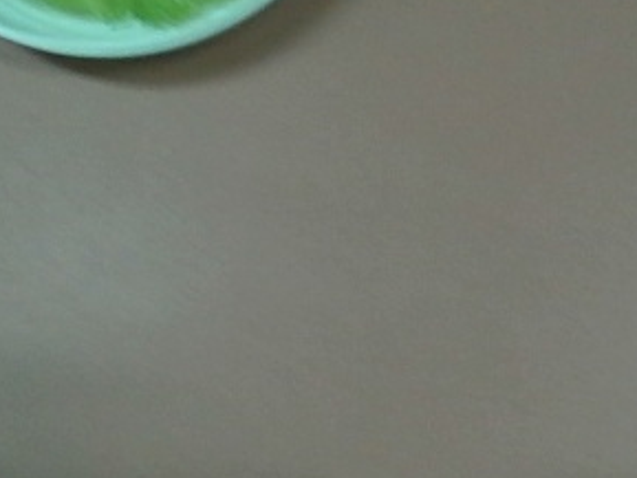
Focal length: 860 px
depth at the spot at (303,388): 32.3 cm.
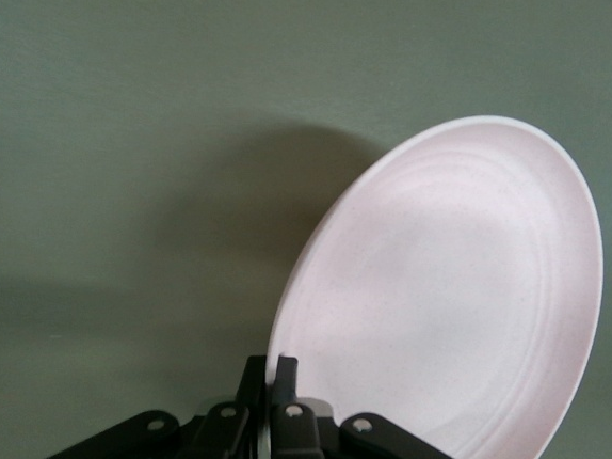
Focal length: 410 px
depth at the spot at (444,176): 19.4 cm.
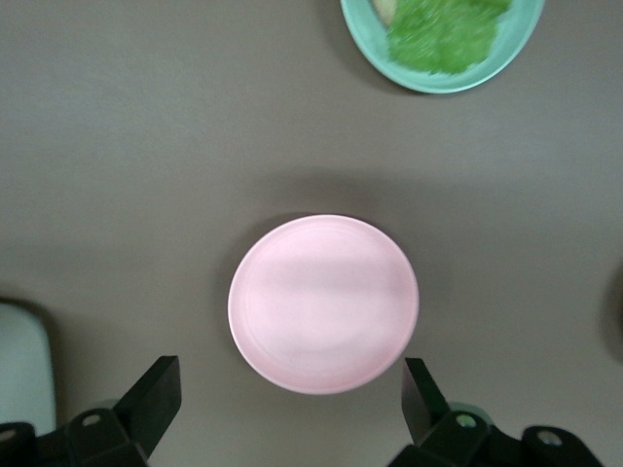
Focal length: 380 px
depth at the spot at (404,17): 33.9 cm.
